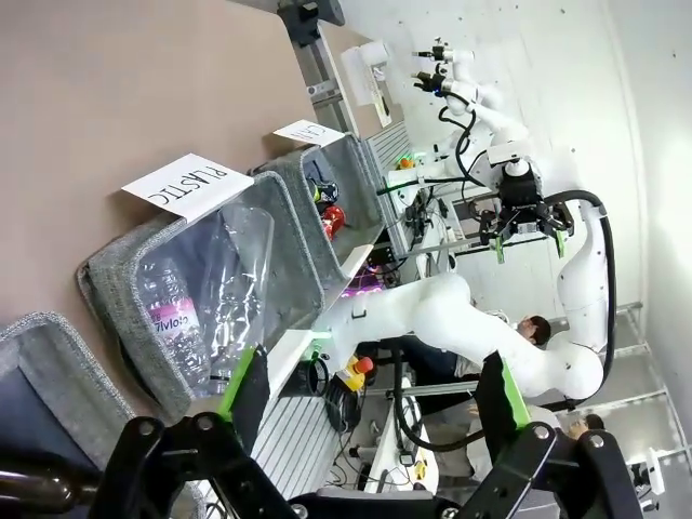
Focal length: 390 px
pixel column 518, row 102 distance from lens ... 232 cm
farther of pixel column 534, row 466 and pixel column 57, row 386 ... Pixel column 57, row 386
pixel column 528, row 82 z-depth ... 224 cm
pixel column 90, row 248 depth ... 35 cm
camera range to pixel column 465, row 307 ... 74 cm
